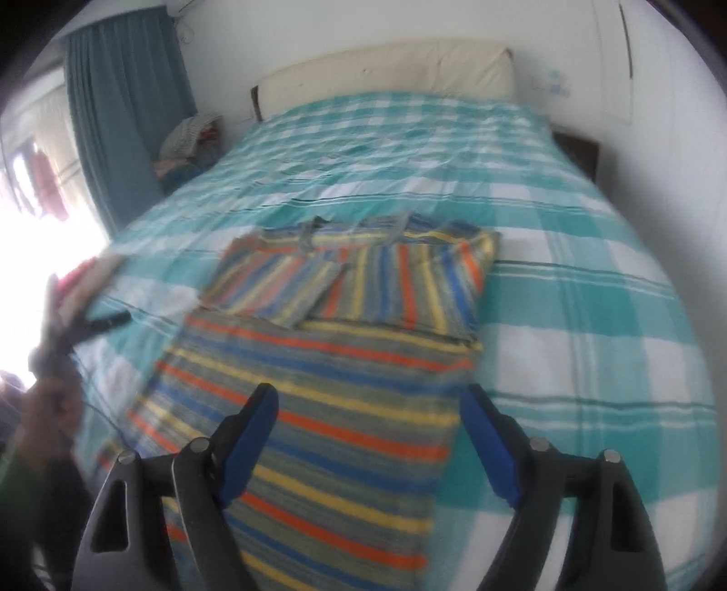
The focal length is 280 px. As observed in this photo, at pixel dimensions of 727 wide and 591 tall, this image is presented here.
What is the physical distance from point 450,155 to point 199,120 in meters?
2.256

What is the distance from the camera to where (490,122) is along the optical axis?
884 millimetres

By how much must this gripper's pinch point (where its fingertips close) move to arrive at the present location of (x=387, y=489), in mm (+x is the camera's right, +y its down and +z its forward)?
(14, 88, 35)

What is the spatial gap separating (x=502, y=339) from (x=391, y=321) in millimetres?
109

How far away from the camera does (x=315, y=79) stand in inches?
48.67

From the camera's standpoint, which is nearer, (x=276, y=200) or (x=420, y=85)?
(x=276, y=200)

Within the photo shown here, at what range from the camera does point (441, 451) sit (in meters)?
0.176

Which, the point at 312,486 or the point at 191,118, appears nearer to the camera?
the point at 312,486

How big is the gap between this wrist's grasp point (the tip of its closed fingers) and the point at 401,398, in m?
0.095

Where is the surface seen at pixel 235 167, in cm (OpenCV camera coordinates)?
(-60.3, -66.1, 106.1)

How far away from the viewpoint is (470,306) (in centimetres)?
26.0

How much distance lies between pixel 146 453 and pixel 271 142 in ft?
5.216

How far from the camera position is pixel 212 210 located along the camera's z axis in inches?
25.77

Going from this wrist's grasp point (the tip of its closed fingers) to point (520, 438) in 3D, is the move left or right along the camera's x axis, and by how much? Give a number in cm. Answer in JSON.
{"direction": "right", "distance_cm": 4.8}

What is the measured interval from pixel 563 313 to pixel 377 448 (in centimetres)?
22.1

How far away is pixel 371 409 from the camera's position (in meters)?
0.212

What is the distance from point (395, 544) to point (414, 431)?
0.286 ft

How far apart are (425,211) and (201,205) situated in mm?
720

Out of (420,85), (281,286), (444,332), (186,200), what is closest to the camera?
(444,332)

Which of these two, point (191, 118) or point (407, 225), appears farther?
point (191, 118)

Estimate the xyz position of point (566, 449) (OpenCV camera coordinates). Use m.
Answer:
(0.152, 0.104, 0.150)

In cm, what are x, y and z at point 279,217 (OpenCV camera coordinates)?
(-17.0, -18.4, 50.7)

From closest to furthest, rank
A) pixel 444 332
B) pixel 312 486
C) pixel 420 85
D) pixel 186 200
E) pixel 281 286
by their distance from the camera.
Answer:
pixel 312 486 → pixel 444 332 → pixel 281 286 → pixel 186 200 → pixel 420 85

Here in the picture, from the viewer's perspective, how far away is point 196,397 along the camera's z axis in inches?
9.74

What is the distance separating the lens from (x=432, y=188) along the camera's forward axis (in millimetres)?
461

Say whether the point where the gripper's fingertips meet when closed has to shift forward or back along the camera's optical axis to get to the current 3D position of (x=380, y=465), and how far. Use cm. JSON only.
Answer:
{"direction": "forward", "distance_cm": 5.0}

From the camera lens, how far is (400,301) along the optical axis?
28.8 cm
